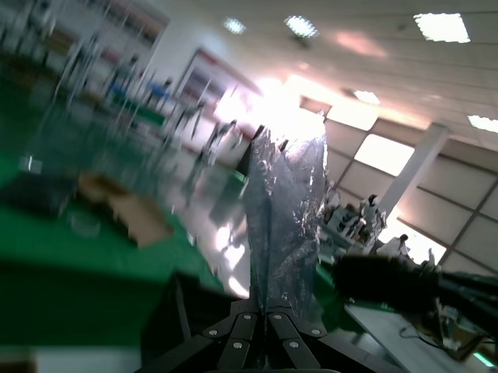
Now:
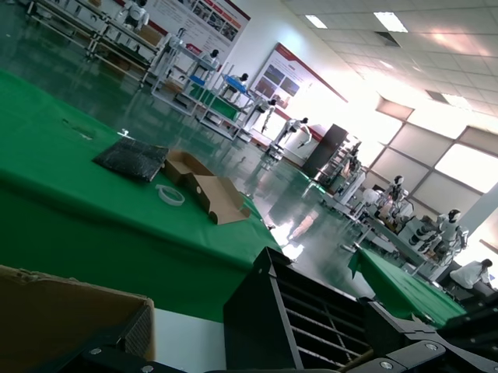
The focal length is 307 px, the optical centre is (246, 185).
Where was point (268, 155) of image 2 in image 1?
[201, 160]
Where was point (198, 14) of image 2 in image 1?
[111, 18]
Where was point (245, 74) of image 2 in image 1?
[169, 80]
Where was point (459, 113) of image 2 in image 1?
[369, 107]
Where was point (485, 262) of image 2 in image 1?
[402, 237]
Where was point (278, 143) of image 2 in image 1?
[210, 147]
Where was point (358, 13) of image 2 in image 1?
[272, 19]
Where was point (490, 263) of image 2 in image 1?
[406, 237]
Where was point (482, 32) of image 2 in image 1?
[377, 37]
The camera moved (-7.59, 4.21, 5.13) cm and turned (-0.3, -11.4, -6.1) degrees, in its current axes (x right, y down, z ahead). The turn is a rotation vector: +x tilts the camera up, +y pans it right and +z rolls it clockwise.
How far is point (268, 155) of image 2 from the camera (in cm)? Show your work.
Same point in image 1: (201, 160)
Lens distortion: small
With the camera's turn undone = (201, 160) rotated by (0.3, 11.4, 6.1) degrees = (265, 157)
Parallax in x = 265 − 268 = -3 px, too small to triangulate
Depth by eye ≈ 851.9 cm
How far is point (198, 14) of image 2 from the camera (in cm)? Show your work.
Same point in image 1: (111, 18)
Lens distortion: small
With the camera's turn undone = (111, 18) rotated by (0.3, 11.4, 6.1) degrees = (196, 16)
Parallax in x = 196 − 198 = -2 px, too small to triangulate
Depth by eye ≈ 731.7 cm
